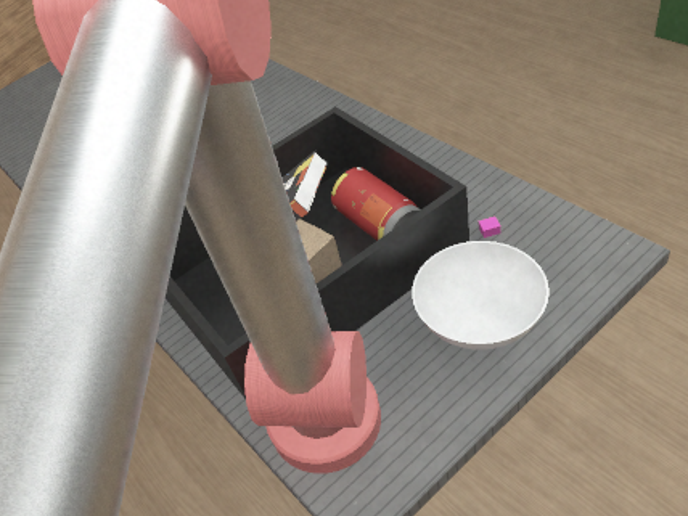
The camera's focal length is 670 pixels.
In this photo, of the point at (166, 198) and the bowl at pixel (479, 294), the more distant one is the bowl at pixel (479, 294).
In this image, the depth of the point at (463, 249) is roughly 93.9 cm.
Depth-wise, of the jar at pixel (370, 203) and the point at (177, 375), the nearer is the jar at pixel (370, 203).
From the lens, the point at (518, 269) is about 91.8 cm away.
Looking through the camera, the point at (28, 299) is about 28.8 cm away.
Between the point at (164, 126) and the point at (330, 169), the one lying at greater depth is the point at (330, 169).
The real-world distance between the bowl at pixel (479, 294) and the jar at pixel (370, 203) is approximately 20.8 cm.
